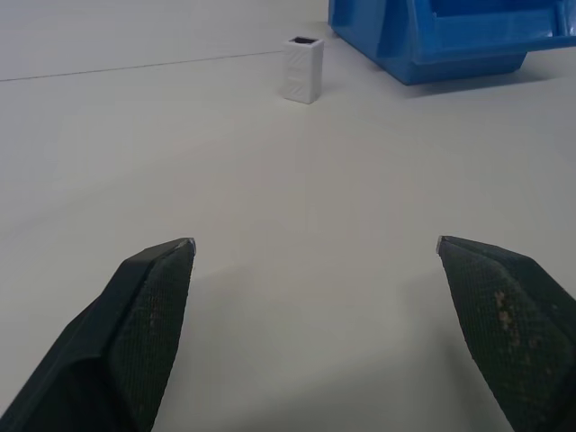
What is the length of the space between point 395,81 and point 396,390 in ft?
0.72

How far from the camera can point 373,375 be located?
9.6cm

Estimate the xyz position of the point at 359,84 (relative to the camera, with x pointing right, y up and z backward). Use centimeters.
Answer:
(5.0, 9.3, -24.6)

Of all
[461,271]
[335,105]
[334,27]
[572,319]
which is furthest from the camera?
[334,27]

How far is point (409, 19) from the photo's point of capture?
0.687 feet

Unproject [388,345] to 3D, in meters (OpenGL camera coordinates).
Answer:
(0.029, -0.037, -0.101)

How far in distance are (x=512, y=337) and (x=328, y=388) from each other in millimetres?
48

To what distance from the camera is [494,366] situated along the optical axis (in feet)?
0.24

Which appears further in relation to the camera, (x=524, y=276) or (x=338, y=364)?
(x=338, y=364)

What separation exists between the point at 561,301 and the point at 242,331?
0.252ft

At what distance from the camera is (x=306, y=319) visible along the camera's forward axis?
0.11 m

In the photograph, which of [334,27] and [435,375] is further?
[334,27]

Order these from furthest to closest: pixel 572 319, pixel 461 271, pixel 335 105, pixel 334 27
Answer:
1. pixel 334 27
2. pixel 335 105
3. pixel 461 271
4. pixel 572 319

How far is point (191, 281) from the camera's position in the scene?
4.46 inches

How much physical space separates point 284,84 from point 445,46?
0.322ft

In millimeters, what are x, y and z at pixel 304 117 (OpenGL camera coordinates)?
(10, 59, -210)

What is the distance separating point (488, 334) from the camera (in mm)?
75

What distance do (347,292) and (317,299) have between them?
10mm

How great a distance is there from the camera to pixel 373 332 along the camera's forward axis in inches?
4.13

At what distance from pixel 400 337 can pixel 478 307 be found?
0.096ft

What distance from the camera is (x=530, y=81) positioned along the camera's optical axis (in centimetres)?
25.7

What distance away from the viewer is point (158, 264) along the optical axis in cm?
7.7
